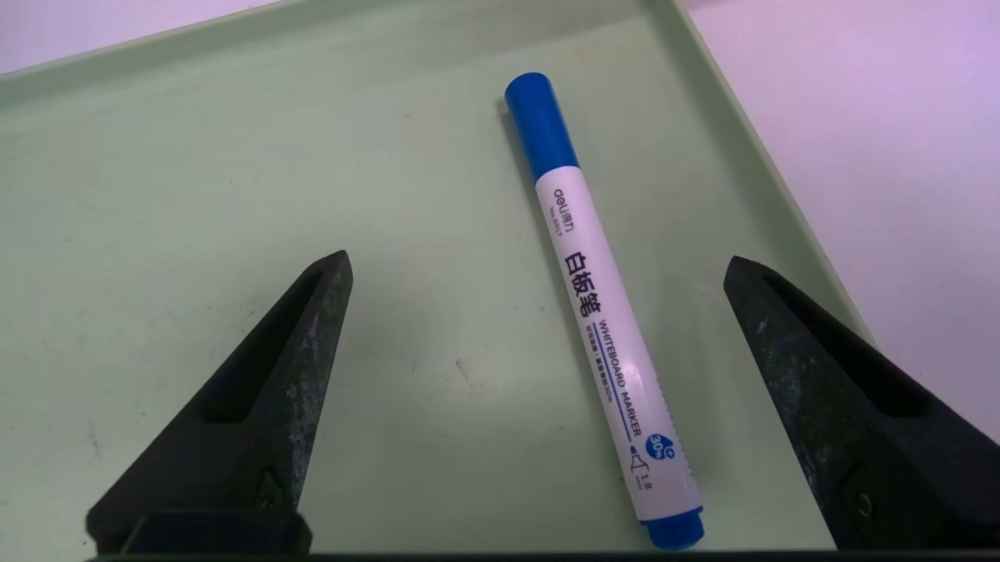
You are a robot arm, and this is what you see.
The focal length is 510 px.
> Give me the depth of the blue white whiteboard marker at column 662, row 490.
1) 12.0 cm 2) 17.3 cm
1) 12.0 cm
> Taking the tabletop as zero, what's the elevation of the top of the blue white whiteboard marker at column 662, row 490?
1.8 cm
